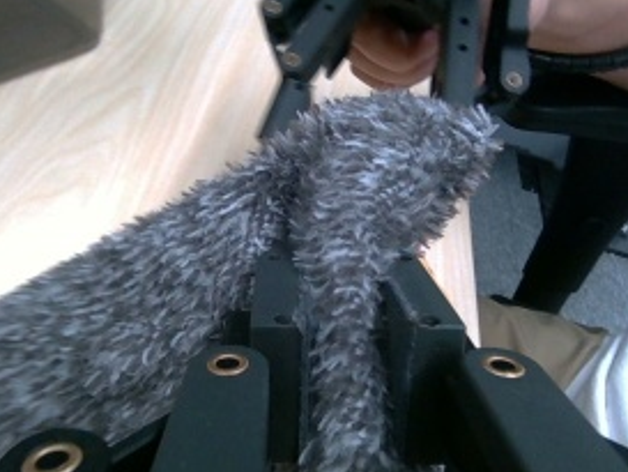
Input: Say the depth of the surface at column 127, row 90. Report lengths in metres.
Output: Its depth is about 0.339 metres.
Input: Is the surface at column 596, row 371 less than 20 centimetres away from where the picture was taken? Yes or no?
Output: no
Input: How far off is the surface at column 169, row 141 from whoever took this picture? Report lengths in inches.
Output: It's about 12.4 inches away.
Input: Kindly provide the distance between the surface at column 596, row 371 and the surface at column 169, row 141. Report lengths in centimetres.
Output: 33.3 centimetres or so.
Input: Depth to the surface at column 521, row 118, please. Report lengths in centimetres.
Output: I'd say 34.2 centimetres.
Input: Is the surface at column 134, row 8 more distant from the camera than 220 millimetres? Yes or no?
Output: yes
